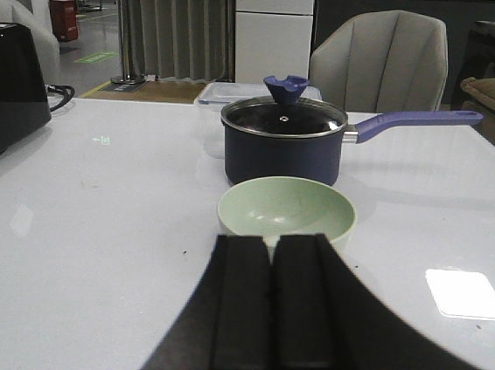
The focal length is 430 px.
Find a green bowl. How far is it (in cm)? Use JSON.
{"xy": [286, 210], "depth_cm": 48.9}
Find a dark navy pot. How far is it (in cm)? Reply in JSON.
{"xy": [282, 151], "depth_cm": 51.8}
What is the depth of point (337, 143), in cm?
55.5
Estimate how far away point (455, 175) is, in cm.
64.0
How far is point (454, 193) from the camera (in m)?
0.59
